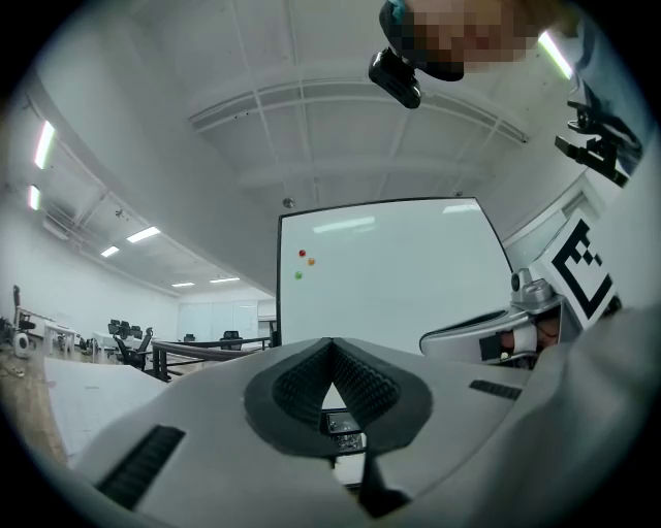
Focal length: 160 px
Q: what is distance between the whiteboard located at (x=392, y=277) and the point at (x=374, y=135)
A: The distance of the whiteboard located at (x=392, y=277) from the point at (x=374, y=135) is about 8.3 feet.
Q: what is distance between the point at (x=334, y=264) and the point at (x=207, y=303)
A: The distance of the point at (x=334, y=264) from the point at (x=207, y=303) is about 20.7 feet.
Q: what is distance between the point at (x=239, y=304) and the point at (x=228, y=165)
A: The distance of the point at (x=239, y=304) from the point at (x=228, y=165) is about 14.5 feet.
Q: what is distance between the point at (x=289, y=157) and the point at (x=240, y=211)
A: The distance of the point at (x=289, y=157) from the point at (x=240, y=211) is about 4.1 feet.
Q: In this picture, how far from the camera is the whiteboard located at (x=392, y=277)?
A: By my estimate, the whiteboard located at (x=392, y=277) is 2.0 feet from the camera.
Q: Say which is more distant from the camera: the point at (x=228, y=165) or the point at (x=207, y=303).
A: Of the point at (x=228, y=165) and the point at (x=207, y=303), the more distant from the viewpoint is the point at (x=207, y=303).
Q: How far away from the viewer does the point at (x=289, y=157) sit?
A: The camera sees the point at (x=289, y=157) at a depth of 7.1 feet.
